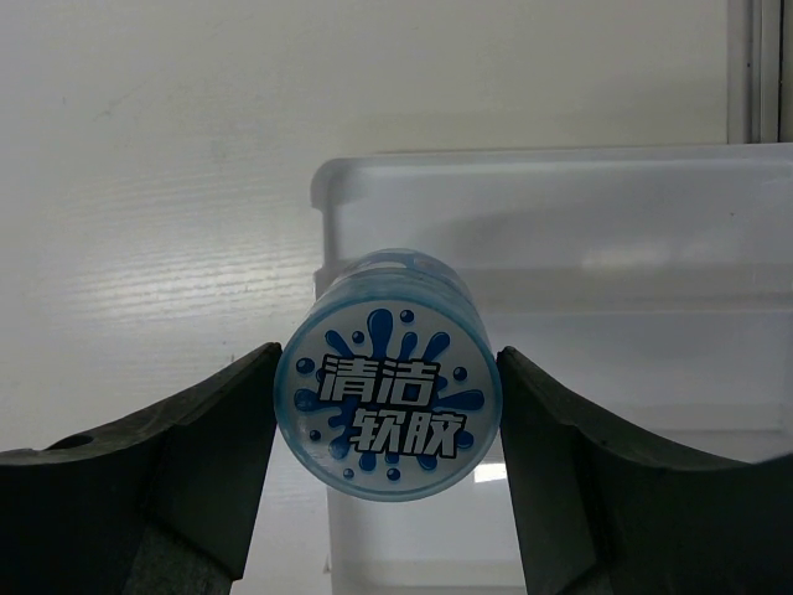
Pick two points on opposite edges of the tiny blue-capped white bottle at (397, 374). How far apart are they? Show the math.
Real size ≈ 5.8 cm
Edge pixels: (277, 415), (488, 344)
Size in pixels = √((488 - 277)² + (415 - 344)²) = 223 px
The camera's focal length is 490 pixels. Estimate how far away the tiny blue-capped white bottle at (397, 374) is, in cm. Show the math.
Depth = focal length × real size / size in pixels = 490 × 5.8 / 223 = 12.7 cm
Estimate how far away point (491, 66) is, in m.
0.258
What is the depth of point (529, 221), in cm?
26.9
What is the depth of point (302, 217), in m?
0.276
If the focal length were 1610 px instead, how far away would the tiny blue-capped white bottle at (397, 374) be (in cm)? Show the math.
Depth = focal length × real size / size in pixels = 1610 × 5.8 / 223 = 41.9 cm
